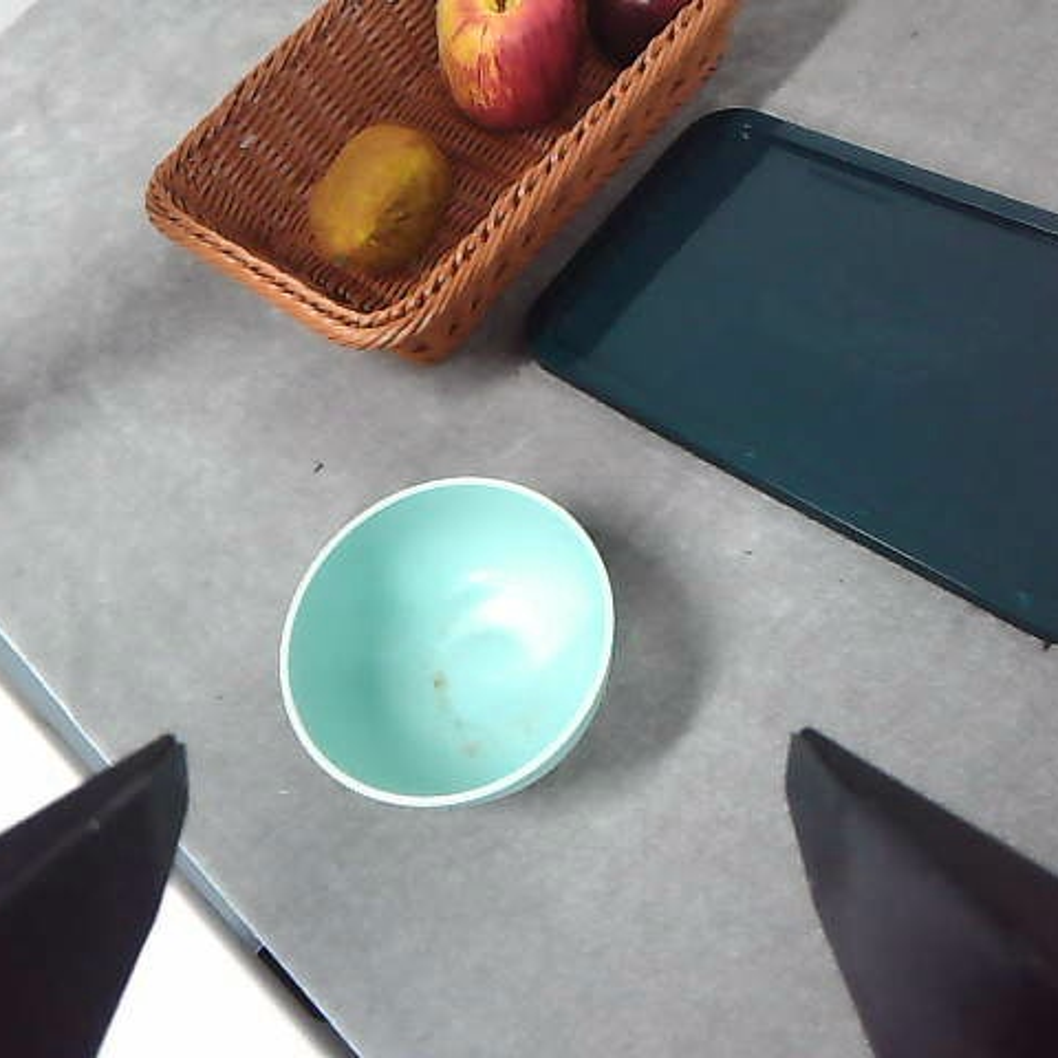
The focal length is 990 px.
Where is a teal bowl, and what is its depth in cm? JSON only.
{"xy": [448, 629], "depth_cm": 40.0}
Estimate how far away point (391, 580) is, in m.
0.395
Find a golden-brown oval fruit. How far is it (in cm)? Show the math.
Position in the image: (378, 203)
Edges: (335, 263), (428, 137)
Apparent size = √((428 − 335)² + (263 − 137)²) = 157 px
Actual size ≈ 7.1 cm
Depth = focal length × actual size / apparent size = 990 × 7.1 / 157 = 44.8 cm
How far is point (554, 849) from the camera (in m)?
0.351
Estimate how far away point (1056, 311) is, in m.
0.385
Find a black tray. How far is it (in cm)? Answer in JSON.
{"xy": [926, 358], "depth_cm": 39.2}
